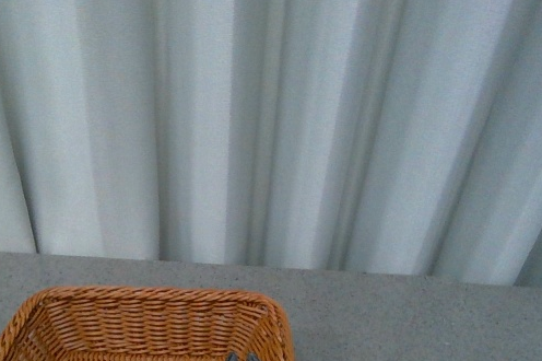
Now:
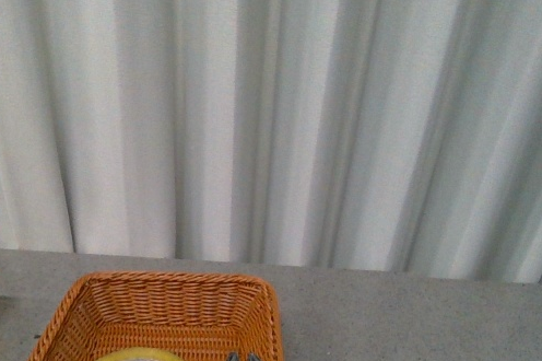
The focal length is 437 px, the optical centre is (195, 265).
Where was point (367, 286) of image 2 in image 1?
[392, 295]
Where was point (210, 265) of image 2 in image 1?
[201, 268]
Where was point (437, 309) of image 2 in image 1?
[481, 326]
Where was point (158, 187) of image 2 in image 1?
[137, 175]
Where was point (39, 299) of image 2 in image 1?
out of view
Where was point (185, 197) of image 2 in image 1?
[170, 186]
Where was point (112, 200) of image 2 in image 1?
[79, 191]
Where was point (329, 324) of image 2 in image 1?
[351, 349]
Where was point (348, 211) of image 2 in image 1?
[368, 203]
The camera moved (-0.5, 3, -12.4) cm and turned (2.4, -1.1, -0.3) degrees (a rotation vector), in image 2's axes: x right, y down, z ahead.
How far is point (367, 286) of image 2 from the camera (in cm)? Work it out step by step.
Match in image 1: (392, 295)
Lens distortion: small
Corrected for the turn = (392, 295) rotated by (-2.4, 1.1, 0.3) degrees = (403, 315)
Parallax in x = 403 − 367 = 36 px
Pixels from centre = 403 − 195 = 208 px
Depth = (focal length × move right − pixels from centre × move ahead) ÷ parallax = (437 × (-0.5) − 208 × (-12.4)) ÷ 36 = (-218.5 − (-2579.2)) ÷ 36 = 2360.7 ÷ 36 = 65.6 cm
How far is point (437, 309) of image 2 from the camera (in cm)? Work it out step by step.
Match in image 1: (481, 326)
Lens distortion: small
Corrected for the turn = (481, 326) rotated by (-2.4, 1.1, 0.3) degrees = (495, 347)
Parallax in x = 495 − 437 = 58 px
Pixels from centre = 495 − 195 = 300 px
Depth = (focal length × move right − pixels from centre × move ahead) ÷ parallax = (437 × (-0.5) − 300 × (-12.4)) ÷ 58 = (-218.5 − (-3720)) ÷ 58 = 3501.5 ÷ 58 = 60.4 cm
